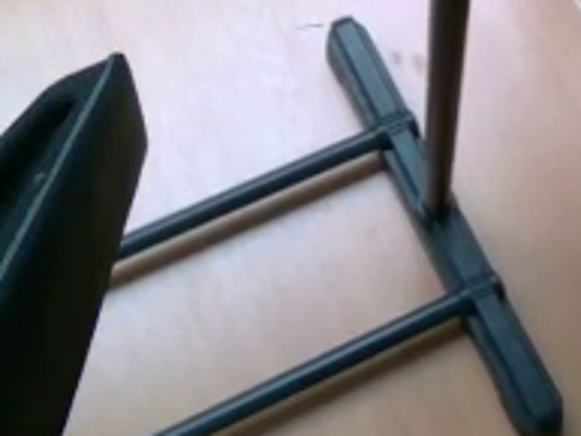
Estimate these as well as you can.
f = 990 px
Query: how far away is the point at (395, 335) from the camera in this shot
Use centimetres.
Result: ~77.2 cm
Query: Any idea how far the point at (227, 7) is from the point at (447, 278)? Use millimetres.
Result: ~330 mm
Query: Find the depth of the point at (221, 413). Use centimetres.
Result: ~76.7 cm
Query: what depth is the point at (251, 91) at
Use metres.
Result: ~0.883 m
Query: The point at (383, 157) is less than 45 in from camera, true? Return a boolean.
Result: True
